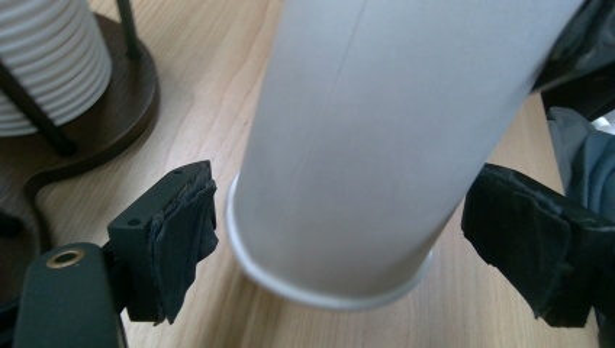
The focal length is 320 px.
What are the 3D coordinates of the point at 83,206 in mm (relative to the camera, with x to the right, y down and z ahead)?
(-101, 15, 140)

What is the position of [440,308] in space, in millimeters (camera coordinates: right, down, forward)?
(67, 67, 157)

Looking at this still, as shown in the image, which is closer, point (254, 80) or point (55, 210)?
point (55, 210)

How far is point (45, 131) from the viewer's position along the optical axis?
0.12 metres

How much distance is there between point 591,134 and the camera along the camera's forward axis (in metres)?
0.27

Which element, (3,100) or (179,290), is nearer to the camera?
(179,290)

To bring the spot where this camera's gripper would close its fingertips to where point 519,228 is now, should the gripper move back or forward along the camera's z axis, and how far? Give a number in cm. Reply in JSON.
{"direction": "back", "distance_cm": 3.9}

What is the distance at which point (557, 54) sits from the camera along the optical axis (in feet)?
0.17

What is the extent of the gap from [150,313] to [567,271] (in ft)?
0.28

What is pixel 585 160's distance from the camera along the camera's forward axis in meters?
0.25

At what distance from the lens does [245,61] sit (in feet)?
0.67

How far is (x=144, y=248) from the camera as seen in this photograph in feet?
0.20

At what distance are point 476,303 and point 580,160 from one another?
0.582ft

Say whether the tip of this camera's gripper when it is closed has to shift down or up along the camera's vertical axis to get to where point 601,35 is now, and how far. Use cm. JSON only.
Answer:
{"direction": "up", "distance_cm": 2.3}

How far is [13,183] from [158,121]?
0.07 metres

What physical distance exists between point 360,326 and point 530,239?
0.315ft

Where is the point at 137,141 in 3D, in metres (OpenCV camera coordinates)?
(-0.087, -0.017, 0.161)

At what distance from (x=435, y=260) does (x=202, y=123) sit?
5.83 inches

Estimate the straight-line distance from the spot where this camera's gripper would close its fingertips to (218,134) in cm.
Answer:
9.0

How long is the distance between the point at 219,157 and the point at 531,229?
14.0cm

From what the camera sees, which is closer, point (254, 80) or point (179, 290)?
point (179, 290)

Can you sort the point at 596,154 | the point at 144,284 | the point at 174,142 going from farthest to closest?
1. the point at 596,154
2. the point at 174,142
3. the point at 144,284

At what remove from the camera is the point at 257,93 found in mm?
195

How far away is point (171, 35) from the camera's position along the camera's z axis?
20.1cm

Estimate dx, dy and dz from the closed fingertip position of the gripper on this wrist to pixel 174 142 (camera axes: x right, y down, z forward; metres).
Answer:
(-0.080, -0.018, 0.054)

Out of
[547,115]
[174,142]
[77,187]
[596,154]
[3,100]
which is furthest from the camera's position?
[547,115]

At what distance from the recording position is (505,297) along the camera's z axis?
16.9 cm
